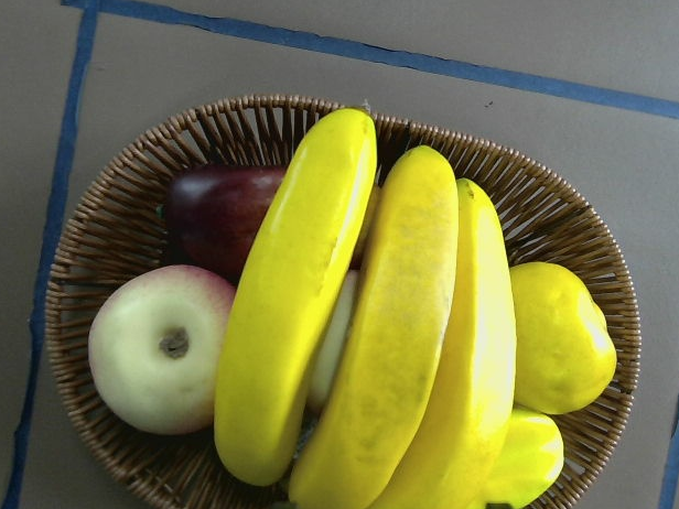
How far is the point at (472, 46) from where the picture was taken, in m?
0.308 m.
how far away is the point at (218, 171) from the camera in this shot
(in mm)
249 mm.
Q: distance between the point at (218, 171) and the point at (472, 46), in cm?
17.4 cm.
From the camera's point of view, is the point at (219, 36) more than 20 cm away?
Yes.
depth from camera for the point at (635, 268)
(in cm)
31.8 cm.
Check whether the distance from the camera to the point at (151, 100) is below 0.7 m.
Yes.
